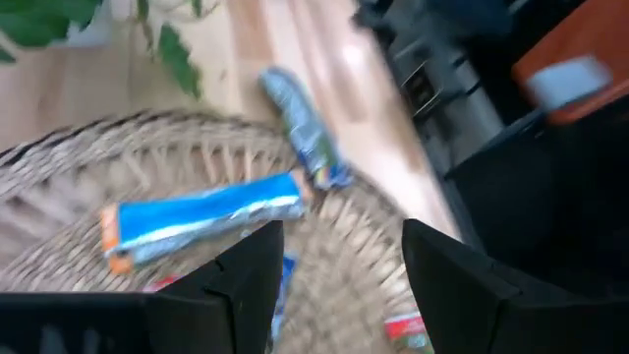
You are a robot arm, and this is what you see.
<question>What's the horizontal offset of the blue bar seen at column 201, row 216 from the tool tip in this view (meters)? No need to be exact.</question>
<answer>0.09 m left</answer>
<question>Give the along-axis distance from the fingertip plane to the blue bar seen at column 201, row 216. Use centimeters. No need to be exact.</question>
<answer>9 cm</answer>
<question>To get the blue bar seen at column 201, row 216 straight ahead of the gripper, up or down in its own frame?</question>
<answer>down</answer>
